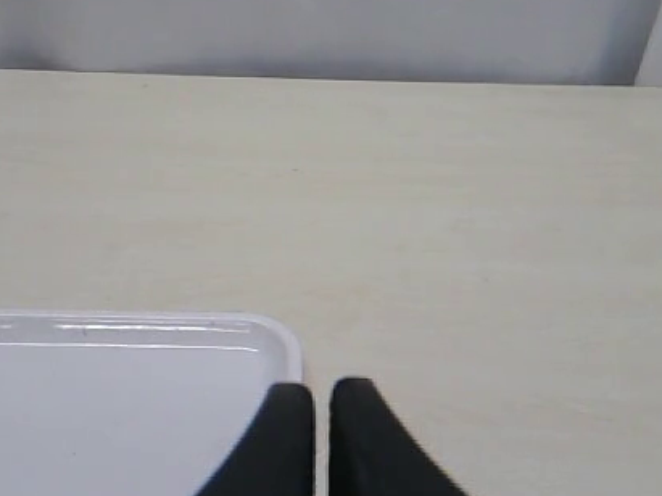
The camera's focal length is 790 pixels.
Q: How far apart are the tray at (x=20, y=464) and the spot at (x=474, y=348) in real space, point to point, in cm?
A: Around 22.9cm
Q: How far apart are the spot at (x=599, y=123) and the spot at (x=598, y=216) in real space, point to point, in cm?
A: Around 14.8cm
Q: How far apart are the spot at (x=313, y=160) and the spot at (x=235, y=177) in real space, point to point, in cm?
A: Around 6.3cm
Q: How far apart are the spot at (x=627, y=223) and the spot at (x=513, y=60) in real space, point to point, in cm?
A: Around 22.3cm
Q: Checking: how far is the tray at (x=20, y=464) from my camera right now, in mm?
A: Around 352mm
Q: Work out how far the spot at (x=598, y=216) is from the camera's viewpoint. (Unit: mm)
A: Around 535mm
